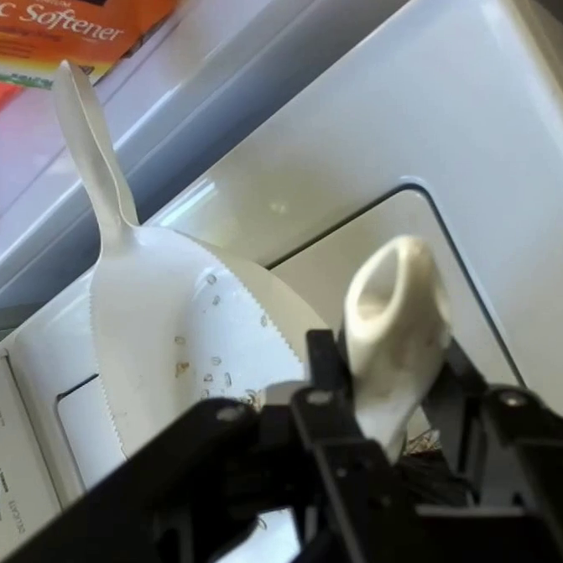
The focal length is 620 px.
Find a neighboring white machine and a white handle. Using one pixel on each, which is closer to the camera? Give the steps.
Neighboring white machine: at (464, 139), depth ≈ 33.5 cm
White handle: at (80, 114), depth ≈ 41.6 cm
Depths: 33.5 < 41.6
Closer to the camera: neighboring white machine
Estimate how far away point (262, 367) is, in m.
0.44
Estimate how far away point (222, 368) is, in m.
0.46
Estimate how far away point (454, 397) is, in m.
0.14
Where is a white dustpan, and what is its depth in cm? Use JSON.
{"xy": [199, 336], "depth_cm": 47.6}
